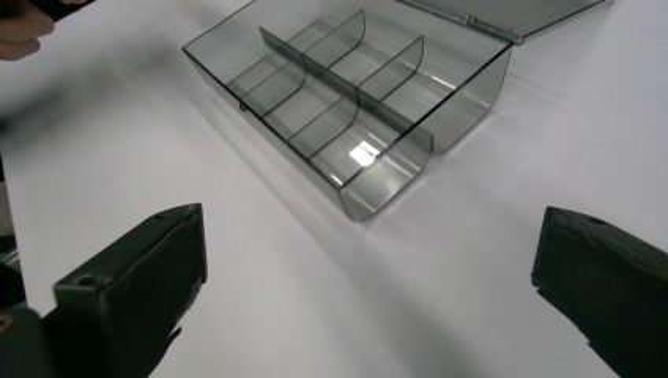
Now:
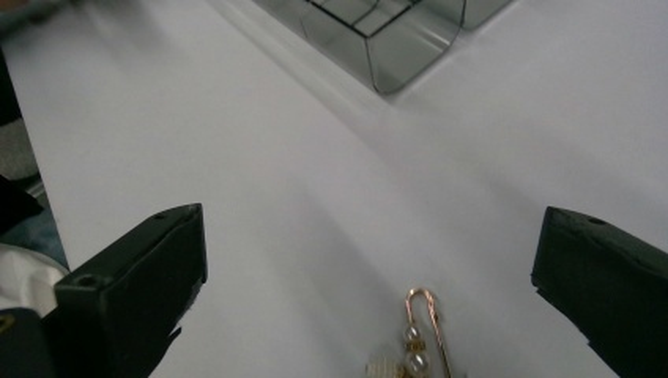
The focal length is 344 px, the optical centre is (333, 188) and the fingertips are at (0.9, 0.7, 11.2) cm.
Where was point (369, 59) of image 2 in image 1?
[343, 203]
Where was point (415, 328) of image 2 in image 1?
out of view
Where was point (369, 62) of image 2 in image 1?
[343, 204]
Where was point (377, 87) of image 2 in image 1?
[352, 217]
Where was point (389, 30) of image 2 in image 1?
[361, 177]
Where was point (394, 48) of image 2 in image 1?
[366, 187]
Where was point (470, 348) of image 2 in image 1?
out of view
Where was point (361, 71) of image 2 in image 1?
[338, 204]
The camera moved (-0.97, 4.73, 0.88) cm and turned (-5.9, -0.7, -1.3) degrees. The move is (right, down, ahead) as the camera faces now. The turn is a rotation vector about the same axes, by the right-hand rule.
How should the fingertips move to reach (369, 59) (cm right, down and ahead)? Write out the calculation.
Same point in image 1: (343, 203)
Lens distortion: small
Corrected for the turn = (343, 203) rotated by (5.9, 0.7, 1.3) degrees = (347, 168)
Parallax in y = 168 − 59 = 109 px
Pixels from centre = 168 − 188 = -20 px
Depth = (focal length × move down − pixels from centre × move ahead) / parallax = (344 × 4.73 − (-20) × 0.88) / 109 = (1627.12 − (-17.6)) / 109 = 1644.72 / 109 = 15.1 cm
Right of the camera = (x − centre x) × depth / focal length = (369 − 333) × 15.1 / 344 = 1.6 cm
Down from the camera = (y − centre y) × depth / focal length = (59 − 188) × 15.1 / 344 = -5.7 cm
Offset = (right, down, depth) − fingertips = (1.6, -5.7, 15.1) − (0.9, 0.7, 11.2) = (0.7, -6.4, 3.9) cm
If I closed now, would that point be between the fingertips? no
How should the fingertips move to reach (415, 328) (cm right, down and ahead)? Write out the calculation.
Same point in image 1: out of view, so can't triangulate
Estimated depth ≈ 13.0 cm
Right of the camera = (x − centre x) × depth / focal length = (415 − 333) × 13.0 / 344 = 3.1 cm
Down from the camera = (y − centre y) × depth / focal length = (328 − 188) × 13.0 / 344 = 5.3 cm
Offset = (right, down, depth) − fingertips = (3.1, 5.3, 13.0) − (0.9, 0.7, 11.2) = (2.2, 4.6, 1.8) cm
If I closed now, would that point be between the fingertips? no
